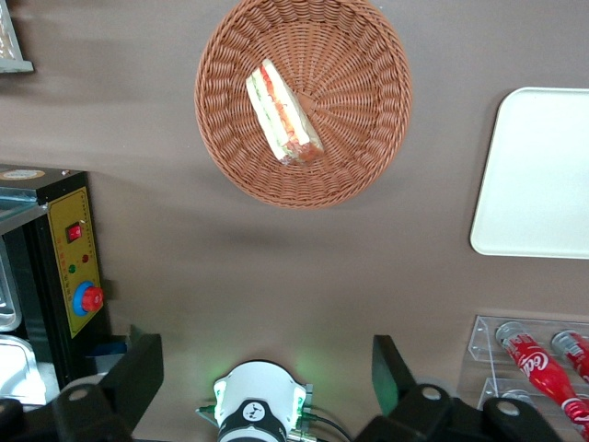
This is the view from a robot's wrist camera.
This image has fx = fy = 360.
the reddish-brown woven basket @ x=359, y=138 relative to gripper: right: 109 mm / up: 119 mm / forward: 401 mm
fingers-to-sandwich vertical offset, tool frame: up: 141 mm
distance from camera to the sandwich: 448 mm
